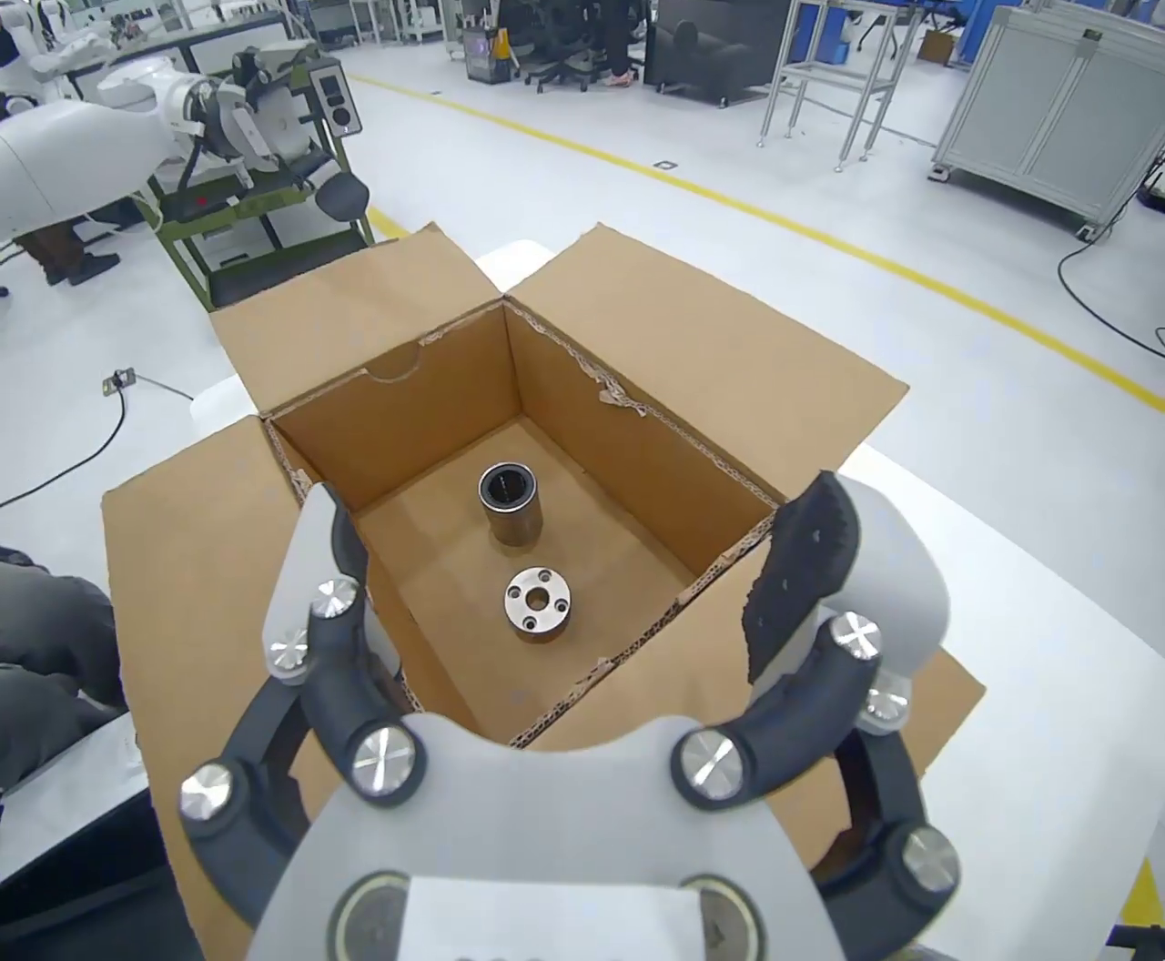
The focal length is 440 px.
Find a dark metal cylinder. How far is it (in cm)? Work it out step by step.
Pixel: (507, 489)
Endpoints: (503, 462), (517, 546)
Size in pixels = √((517 − 503)² + (546 − 462)²) = 85 px
Physical size ≈ 8.0 cm
Distance = focal length × physical size / size in pixels = 440 × 8.0 / 85 = 41.4 cm
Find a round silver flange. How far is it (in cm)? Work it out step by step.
Pixel: (535, 595)
Endpoints: (537, 567), (537, 642)
Size in pixels = 642 − 567 = 75 px
Physical size ≈ 6.1 cm
Distance = focal length × physical size / size in pixels = 440 × 6.1 / 75 = 35.8 cm
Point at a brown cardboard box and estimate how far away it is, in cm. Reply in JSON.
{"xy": [665, 409], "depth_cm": 30.4}
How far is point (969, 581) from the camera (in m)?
0.380
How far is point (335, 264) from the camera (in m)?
0.398
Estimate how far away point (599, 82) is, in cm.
370.6
